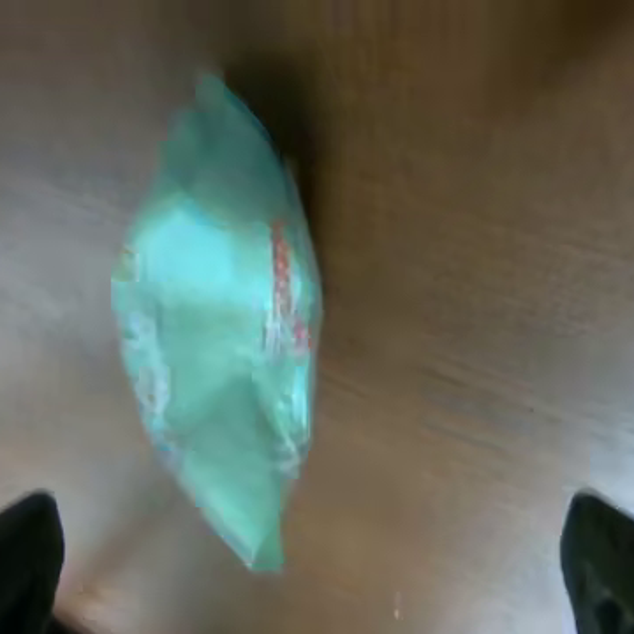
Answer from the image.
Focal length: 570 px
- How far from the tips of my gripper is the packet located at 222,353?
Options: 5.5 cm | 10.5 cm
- 5.5 cm
